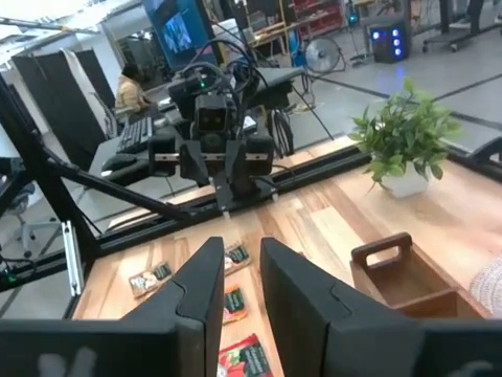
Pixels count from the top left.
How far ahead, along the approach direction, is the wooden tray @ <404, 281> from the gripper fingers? 24.5 centimetres.
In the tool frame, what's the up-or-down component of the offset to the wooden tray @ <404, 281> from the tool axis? Down 18.7 centimetres.
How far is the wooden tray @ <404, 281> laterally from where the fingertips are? Right 22.2 centimetres.
